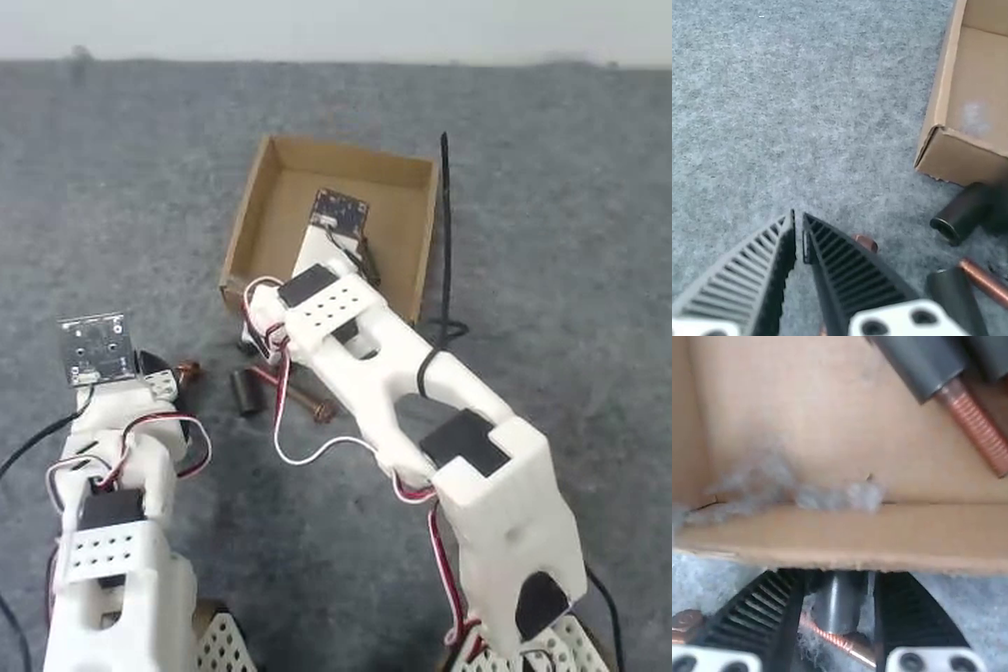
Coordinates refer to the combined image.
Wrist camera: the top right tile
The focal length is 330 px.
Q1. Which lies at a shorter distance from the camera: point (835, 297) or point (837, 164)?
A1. Point (835, 297)

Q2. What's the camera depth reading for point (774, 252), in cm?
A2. Approx. 10.4cm

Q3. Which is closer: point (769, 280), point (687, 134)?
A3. Point (769, 280)

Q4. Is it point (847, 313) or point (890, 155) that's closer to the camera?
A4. Point (847, 313)

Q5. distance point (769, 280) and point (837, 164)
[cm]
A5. Approx. 12.8cm

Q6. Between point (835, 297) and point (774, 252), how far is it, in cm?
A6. Approx. 2.8cm

